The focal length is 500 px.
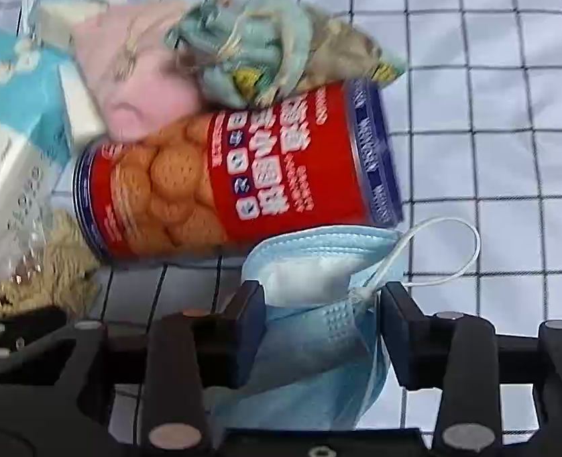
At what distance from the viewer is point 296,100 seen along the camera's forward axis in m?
0.217

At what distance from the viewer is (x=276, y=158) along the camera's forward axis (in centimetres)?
21.0

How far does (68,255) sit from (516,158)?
0.251 m

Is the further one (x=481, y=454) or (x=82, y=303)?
(x=82, y=303)

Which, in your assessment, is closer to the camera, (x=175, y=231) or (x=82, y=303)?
(x=175, y=231)

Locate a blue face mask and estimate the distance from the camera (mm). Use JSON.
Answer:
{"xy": [312, 320], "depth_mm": 134}

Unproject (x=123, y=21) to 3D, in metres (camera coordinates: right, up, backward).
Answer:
(-0.086, 0.107, -0.240)

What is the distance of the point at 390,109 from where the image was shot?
273 mm

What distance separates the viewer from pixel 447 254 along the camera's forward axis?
24.5 cm

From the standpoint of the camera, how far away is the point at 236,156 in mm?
215

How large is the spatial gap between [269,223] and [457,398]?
0.158 meters

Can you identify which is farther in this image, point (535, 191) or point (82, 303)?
point (82, 303)

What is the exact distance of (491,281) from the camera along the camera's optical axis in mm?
235

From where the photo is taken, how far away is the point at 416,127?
26.7 cm

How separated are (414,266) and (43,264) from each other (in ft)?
0.659

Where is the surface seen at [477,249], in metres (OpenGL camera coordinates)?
(0.099, -0.012, -0.240)

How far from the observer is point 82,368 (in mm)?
78

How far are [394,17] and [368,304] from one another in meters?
0.214
